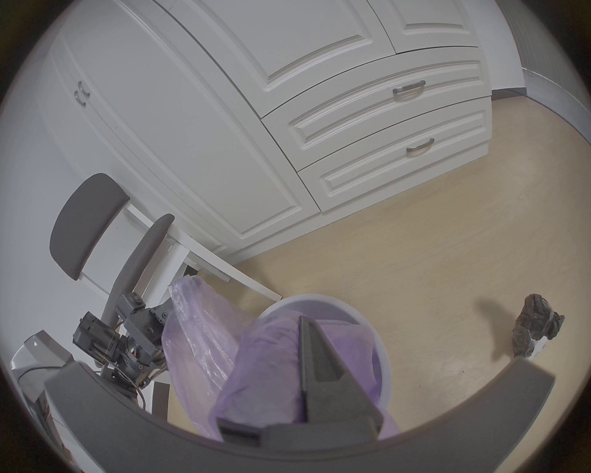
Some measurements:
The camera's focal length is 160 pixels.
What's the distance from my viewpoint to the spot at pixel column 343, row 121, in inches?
14.1 in or so.
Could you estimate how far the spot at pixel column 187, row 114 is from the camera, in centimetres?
Depth: 31.1 cm.
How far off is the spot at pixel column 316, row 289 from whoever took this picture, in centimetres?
It's 49.8 cm away.
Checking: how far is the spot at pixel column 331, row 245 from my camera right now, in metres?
It's 0.573 m away.
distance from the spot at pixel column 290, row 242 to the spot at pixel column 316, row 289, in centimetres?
Around 26.7 cm.
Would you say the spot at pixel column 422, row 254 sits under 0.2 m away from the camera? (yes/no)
No
